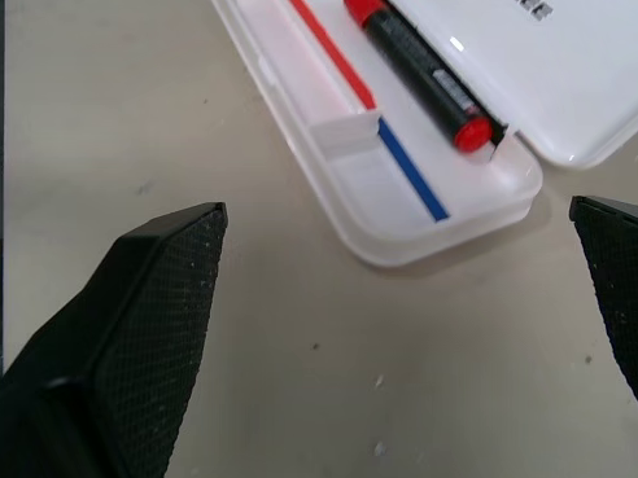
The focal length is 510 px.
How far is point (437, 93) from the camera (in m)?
0.233
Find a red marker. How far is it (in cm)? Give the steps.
Position in the image: (460, 118)
Opposite edges: (402, 77), (433, 52)
Apparent size = sqrt((433 - 402)^2 + (77 - 52)^2) = 40 px
True size ≈ 1.9 cm
Depth = focal length * true size / apparent size = 510 * 1.9 / 40 = 24.2 cm
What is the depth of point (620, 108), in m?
0.205
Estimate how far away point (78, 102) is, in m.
0.220
